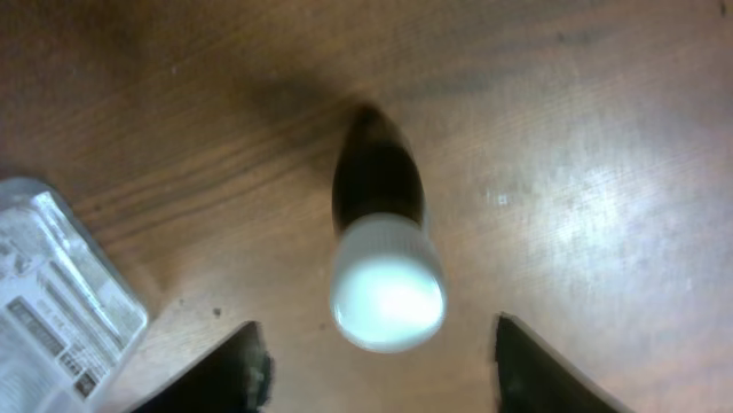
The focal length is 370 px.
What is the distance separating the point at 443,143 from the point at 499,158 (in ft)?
0.100

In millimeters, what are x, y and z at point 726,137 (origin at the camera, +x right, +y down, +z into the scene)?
(182, -34, 185)

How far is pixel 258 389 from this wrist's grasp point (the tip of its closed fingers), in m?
0.028

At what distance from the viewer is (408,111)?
0.181 m

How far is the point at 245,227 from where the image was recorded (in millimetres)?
208

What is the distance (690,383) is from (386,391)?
0.210 meters

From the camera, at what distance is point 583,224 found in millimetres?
205

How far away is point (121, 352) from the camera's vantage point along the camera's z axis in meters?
0.198

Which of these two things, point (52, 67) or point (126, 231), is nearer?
point (52, 67)

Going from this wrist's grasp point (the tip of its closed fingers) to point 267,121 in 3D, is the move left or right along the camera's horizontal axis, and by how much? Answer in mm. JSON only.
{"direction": "left", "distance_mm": 47}

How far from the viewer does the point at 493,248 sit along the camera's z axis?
0.212 m

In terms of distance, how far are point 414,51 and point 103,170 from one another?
0.170 m

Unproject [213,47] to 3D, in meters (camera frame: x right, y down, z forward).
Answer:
(-0.069, -0.072, 0.170)

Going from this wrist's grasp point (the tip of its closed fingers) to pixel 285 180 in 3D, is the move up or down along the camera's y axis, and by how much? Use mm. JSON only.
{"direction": "up", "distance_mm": 48}

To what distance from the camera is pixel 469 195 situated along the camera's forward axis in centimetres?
19.9

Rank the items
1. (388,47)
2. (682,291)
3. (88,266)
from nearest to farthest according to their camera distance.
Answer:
(388,47)
(88,266)
(682,291)

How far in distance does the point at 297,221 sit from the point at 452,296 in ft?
0.341

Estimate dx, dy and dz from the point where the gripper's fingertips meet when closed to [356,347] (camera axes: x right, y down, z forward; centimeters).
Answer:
(-0.4, 5.8, 14.7)

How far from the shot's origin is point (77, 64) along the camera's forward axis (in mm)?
173

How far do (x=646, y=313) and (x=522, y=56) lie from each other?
7.14 inches

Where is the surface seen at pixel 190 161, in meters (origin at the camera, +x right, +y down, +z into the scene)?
(-0.089, -0.023, 0.192)

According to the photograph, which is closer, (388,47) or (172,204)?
(388,47)

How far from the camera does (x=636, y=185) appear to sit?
0.641ft

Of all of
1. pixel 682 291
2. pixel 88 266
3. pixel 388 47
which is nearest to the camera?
pixel 388 47

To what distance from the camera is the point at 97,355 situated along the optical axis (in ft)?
0.604

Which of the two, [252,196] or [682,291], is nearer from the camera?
[252,196]

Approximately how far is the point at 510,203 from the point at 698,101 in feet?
0.324
